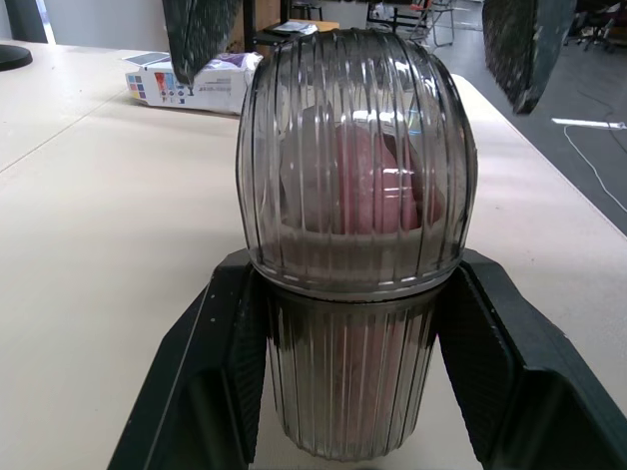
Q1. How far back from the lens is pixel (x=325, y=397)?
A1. ~3 inches

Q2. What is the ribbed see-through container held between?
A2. two black gripper fingers

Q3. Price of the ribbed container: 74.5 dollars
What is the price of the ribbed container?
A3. 74.5 dollars

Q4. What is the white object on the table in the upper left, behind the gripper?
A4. a small cardboard box

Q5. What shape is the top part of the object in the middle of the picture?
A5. It is a rounded dome with vertical ridges.

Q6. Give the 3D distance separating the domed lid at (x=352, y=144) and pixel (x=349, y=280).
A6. ~1 inch

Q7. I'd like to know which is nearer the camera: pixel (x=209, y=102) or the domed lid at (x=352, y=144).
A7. the domed lid at (x=352, y=144)

